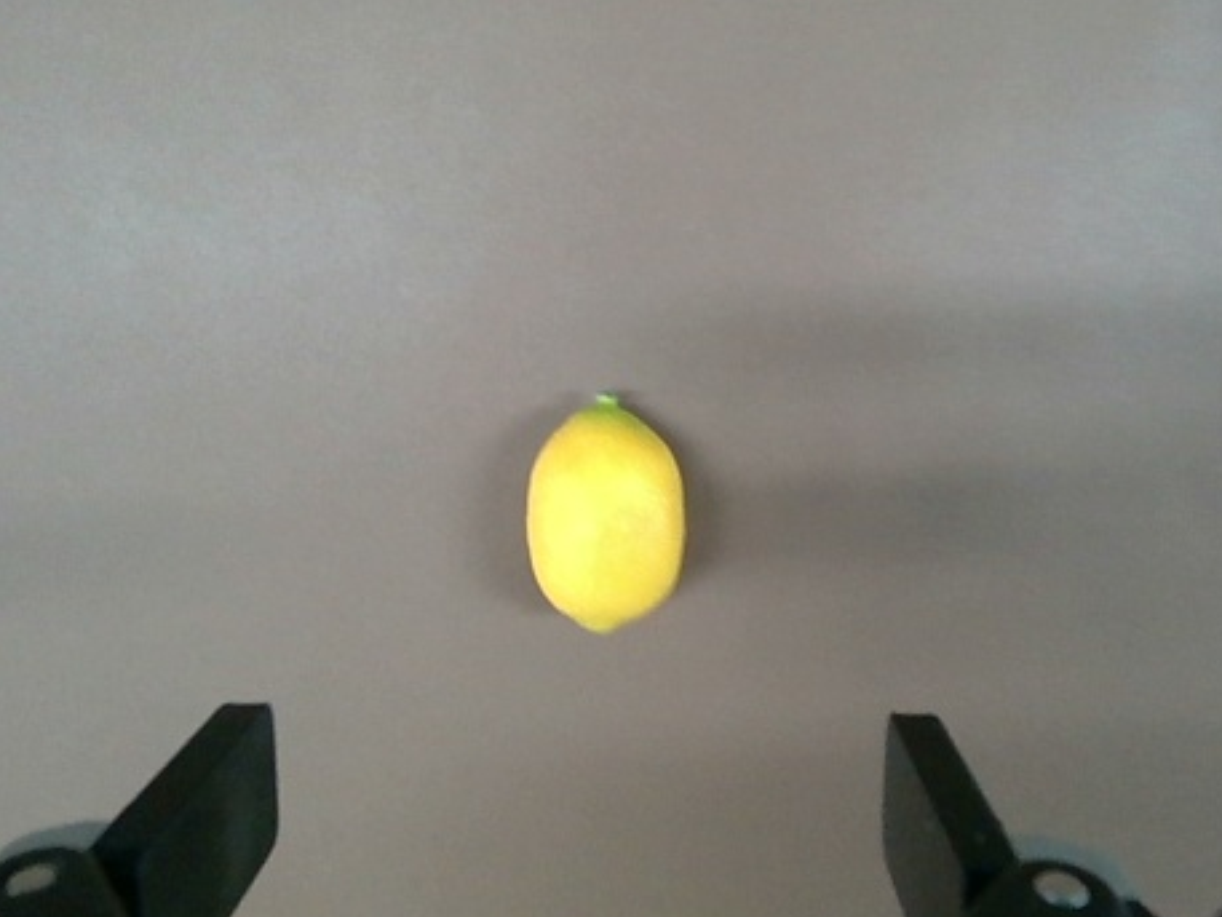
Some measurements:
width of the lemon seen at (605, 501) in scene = 6cm
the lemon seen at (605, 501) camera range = 39cm
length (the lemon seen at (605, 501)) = 10cm
